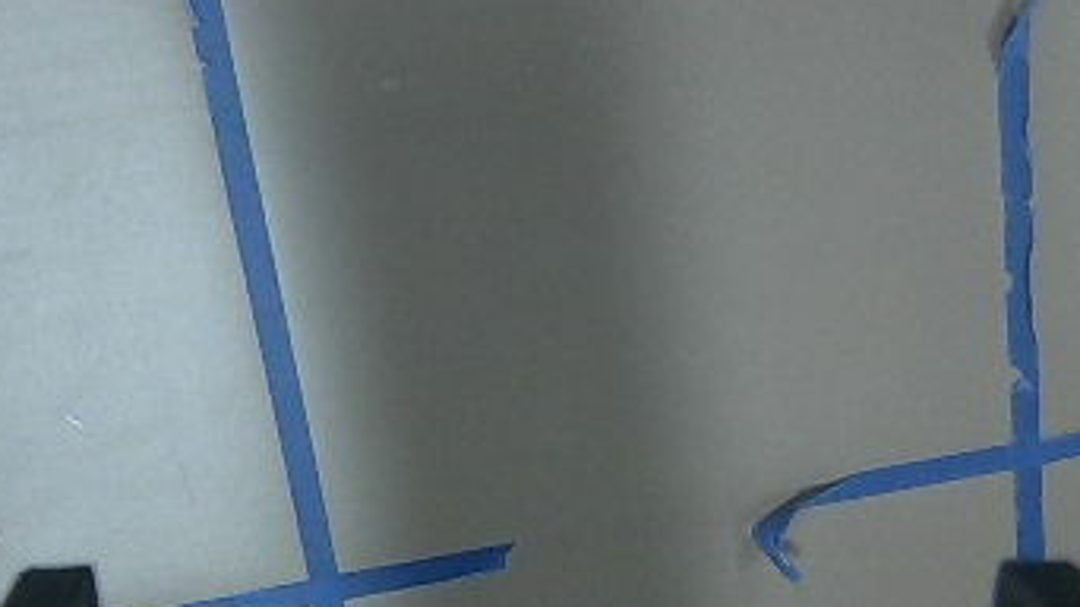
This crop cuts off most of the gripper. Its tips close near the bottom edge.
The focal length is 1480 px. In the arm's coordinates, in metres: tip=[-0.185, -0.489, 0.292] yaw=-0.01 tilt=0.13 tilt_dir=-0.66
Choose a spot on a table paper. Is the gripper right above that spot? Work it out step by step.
Table paper: pixel (510, 121)
Where the gripper would land: (396, 93)
Gap right in the picture ~ 0.034 m
Gap up in the picture ~ -0.010 m
Picture right, in the arm's axes = (cos(yaw), sin(yaw)) = (cos(-0.01), sin(-0.01)) = (1.000, -0.010)
Picture up, in the arm's axes = (-sin(yaw), cos(yaw)) = (0.010, 1.000)
Move = gap right * picture right + gap up * picture up = 0.034 * (1.000, -0.010) + (-0.010) * (0.010, 1.000) = (0.034, -0.010) m
Goal = tip + move = (-0.185, -0.489) + (0.034, -0.010) = (-0.151, -0.499) m
Length of the move = sqrt(0.034**2 + (-0.010)**2) = 0.035 m
Lined up (within 0.02 m)? 0.035 >= 0.02, so no
